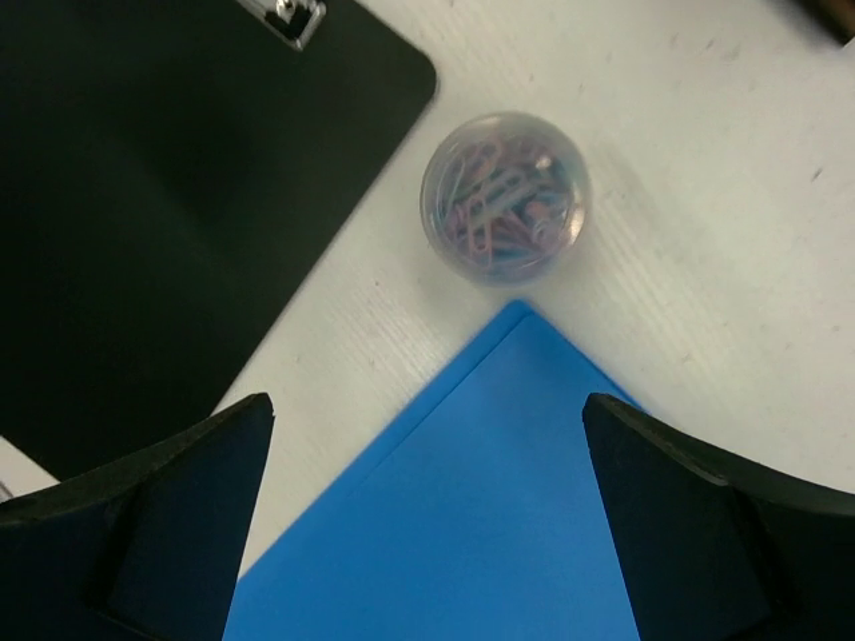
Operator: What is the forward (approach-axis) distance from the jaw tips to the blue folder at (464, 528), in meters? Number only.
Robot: 0.019
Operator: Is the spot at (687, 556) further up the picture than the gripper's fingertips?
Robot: no
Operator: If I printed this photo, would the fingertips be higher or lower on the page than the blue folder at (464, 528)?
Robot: higher
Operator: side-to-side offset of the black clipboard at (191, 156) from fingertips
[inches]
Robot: left 4.4
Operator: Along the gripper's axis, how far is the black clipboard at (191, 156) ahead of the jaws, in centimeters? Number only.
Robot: 14.3
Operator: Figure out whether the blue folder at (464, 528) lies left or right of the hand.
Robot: right
